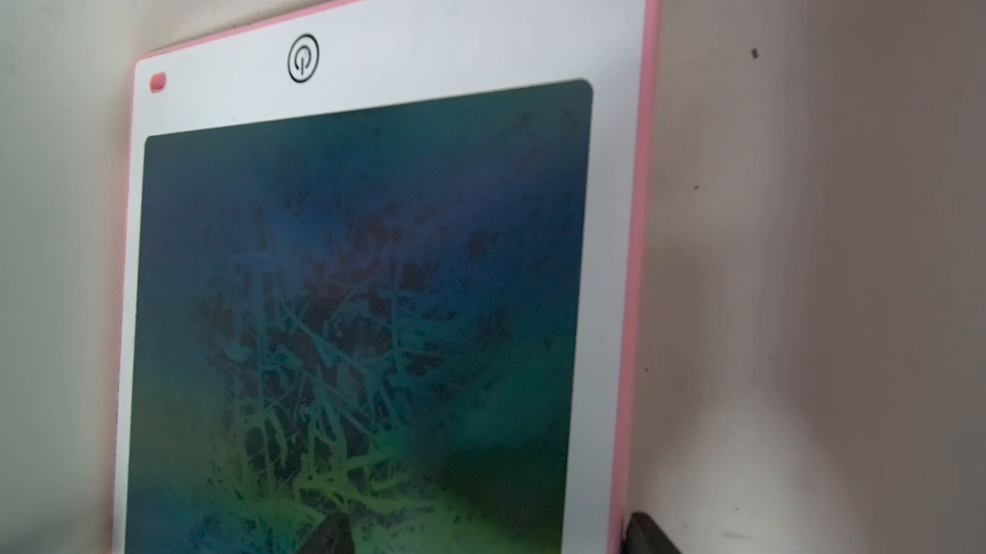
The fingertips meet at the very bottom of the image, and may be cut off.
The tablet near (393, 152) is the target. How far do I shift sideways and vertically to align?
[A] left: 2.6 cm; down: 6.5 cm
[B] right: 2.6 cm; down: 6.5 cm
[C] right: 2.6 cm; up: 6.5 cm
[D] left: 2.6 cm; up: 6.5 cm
[D] left: 2.6 cm; up: 6.5 cm

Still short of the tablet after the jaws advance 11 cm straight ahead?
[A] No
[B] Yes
[A] No

